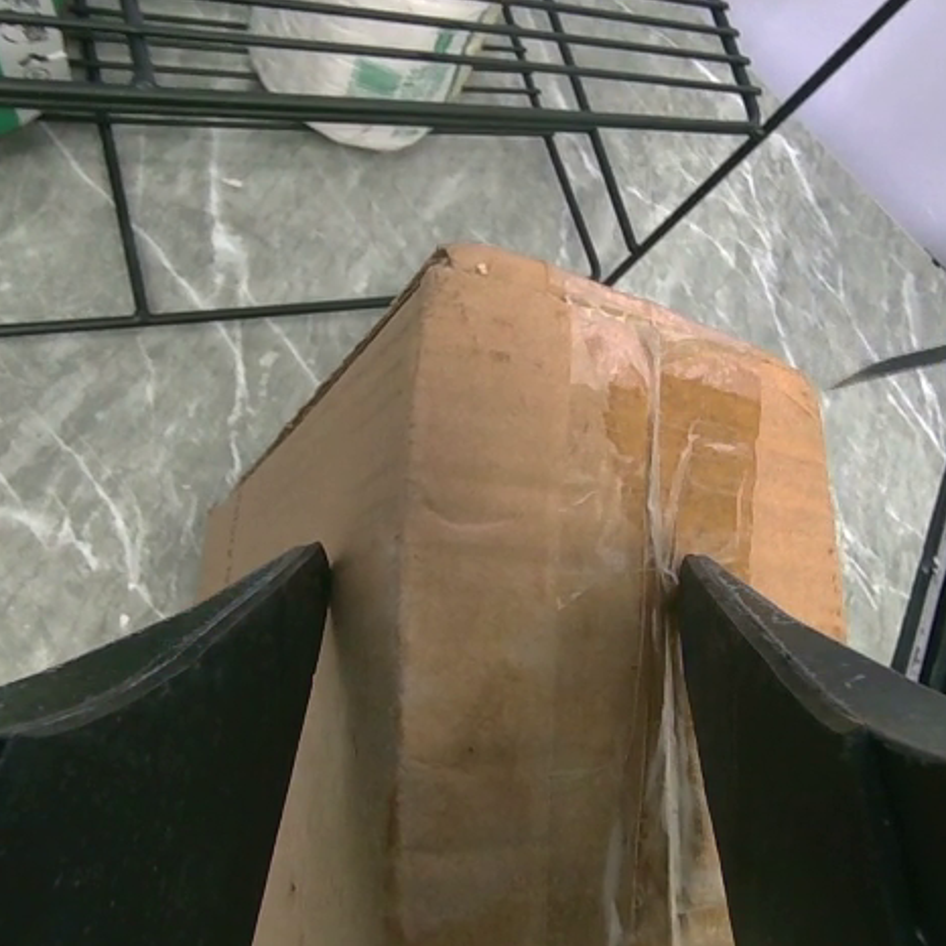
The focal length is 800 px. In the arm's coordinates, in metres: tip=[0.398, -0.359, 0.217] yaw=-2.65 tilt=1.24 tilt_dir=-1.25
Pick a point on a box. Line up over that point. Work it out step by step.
Box: at (508, 469)
Where the gripper would land: (499, 570)
Offset right in the picture ~ -0.008 m
Offset up in the picture ~ 0.012 m
Picture right, in the arm's axes = (cos(yaw), sin(yaw)) = (cos(-2.65), sin(-2.65)) = (-0.882, -0.472)
Picture up, in the arm's axes = (-sin(yaw), cos(yaw)) = (0.472, -0.882)
Move = offset right * picture right + offset up * picture up = -0.008 * (-0.882, -0.472) + 0.012 * (0.472, -0.882) = (0.013, -0.007) m
New position = tip + move = (0.398, -0.359) + (0.013, -0.007) = (0.411, -0.366) m
Distance to move = sqrt(0.013**2 + (-0.007)**2) = 0.015 m
Already lined up (within 0.02 m)? 0.015 < 0.02, so yes
